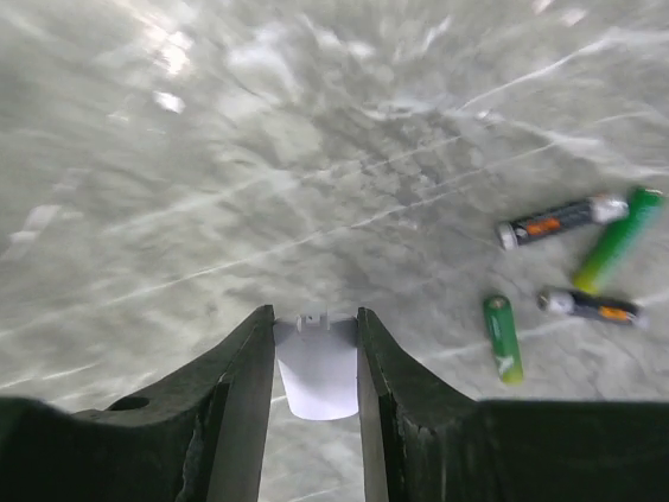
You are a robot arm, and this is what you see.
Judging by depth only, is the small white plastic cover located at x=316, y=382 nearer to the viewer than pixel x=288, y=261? yes
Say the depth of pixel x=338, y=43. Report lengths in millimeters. 147 mm, roughly.
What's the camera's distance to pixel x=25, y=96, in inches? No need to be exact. Looks like 6 in.
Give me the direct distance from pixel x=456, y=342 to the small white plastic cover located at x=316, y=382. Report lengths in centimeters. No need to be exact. About 8 cm apart.
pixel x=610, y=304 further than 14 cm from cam yes
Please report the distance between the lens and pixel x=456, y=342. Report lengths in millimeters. 204 mm or so.
